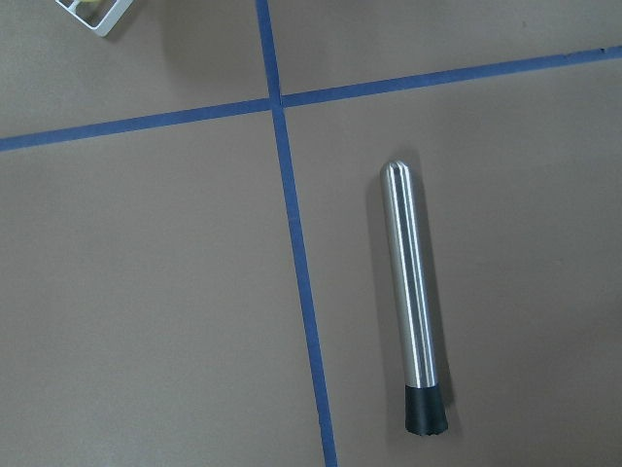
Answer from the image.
What's the camera's distance to the point at (469, 64)?
a) 36 cm b) 59 cm
Answer: a
Report the depth value at the point at (370, 339).
a) 36 cm b) 61 cm
Answer: a
For this image, determine the depth of the point at (422, 149).
a) 53 cm b) 113 cm c) 36 cm d) 77 cm
Answer: c
In three-dimensional space, how far apart are the point at (370, 339) and the point at (262, 332)?
a) 5 cm b) 9 cm
Answer: b
How far away from the viewer does the point at (130, 446) sit?
a) 37 cm b) 72 cm
Answer: a
